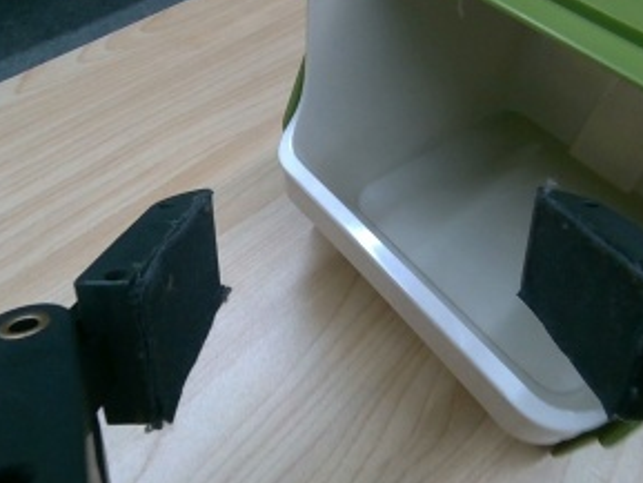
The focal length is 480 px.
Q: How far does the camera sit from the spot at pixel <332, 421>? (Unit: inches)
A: 7.1
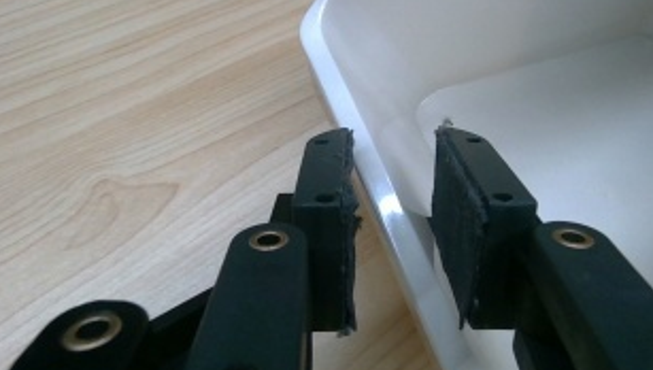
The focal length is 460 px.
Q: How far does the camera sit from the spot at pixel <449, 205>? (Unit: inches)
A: 3.8
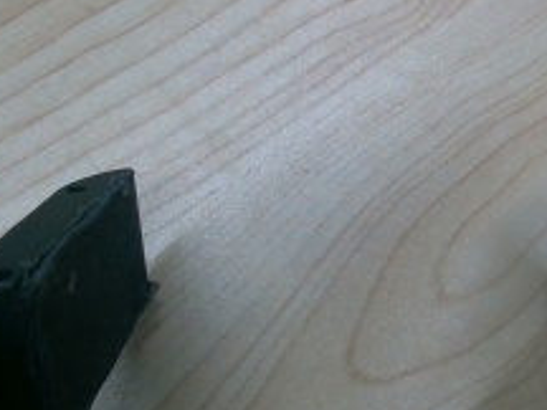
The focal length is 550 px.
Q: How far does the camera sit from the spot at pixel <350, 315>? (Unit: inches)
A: 4.2
